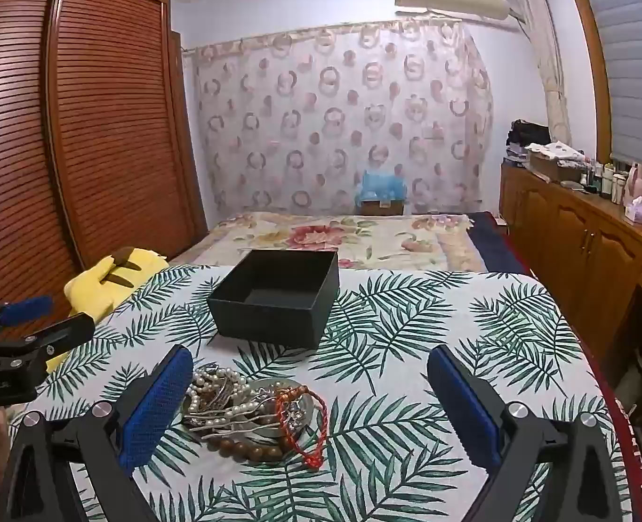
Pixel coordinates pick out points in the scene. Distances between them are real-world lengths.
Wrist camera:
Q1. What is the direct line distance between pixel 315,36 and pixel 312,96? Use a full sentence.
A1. A string stretched from pixel 315,36 to pixel 312,96 would measure 0.50 metres.

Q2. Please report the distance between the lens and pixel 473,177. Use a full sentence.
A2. From where the picture was taken, pixel 473,177 is about 1.93 metres away.

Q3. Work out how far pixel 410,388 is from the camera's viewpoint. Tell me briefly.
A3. From the lens, pixel 410,388 is about 0.24 metres away.

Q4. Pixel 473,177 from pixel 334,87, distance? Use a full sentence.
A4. A string stretched from pixel 473,177 to pixel 334,87 would measure 1.24 metres.

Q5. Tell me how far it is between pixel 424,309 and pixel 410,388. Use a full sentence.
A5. The vector from pixel 424,309 to pixel 410,388 has a length of 0.13 metres.

